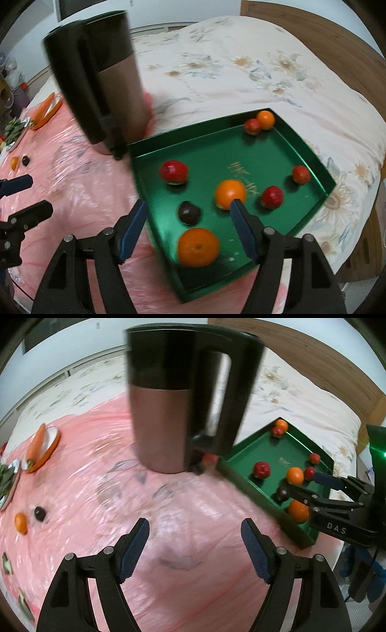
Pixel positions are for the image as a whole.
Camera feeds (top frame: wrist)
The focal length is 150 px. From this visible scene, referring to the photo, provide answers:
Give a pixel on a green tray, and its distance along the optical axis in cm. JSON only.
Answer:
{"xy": [309, 154], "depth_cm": 21.5}

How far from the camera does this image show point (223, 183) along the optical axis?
0.578 feet

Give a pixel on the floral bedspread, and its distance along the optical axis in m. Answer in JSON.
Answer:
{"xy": [241, 68], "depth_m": 0.434}

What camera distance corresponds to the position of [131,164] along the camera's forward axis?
0.193m

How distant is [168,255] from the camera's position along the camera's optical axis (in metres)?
0.149

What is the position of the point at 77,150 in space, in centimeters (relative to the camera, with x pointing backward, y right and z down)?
(-24.7, -23.3, -2.4)

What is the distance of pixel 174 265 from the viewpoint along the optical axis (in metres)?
0.141

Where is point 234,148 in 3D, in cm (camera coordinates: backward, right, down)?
(-24.5, 7.7, -2.5)

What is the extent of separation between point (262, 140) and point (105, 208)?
289 millimetres

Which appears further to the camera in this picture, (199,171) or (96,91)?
(199,171)

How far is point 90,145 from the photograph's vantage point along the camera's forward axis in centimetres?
26.0

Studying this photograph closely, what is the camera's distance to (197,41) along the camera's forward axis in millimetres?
596

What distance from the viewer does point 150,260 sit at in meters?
0.139

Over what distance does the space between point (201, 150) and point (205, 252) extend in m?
0.158

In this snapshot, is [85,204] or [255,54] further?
[255,54]

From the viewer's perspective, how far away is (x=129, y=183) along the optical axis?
0.672 feet

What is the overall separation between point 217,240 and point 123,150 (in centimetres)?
20.7

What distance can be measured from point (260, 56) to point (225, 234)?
2.065ft
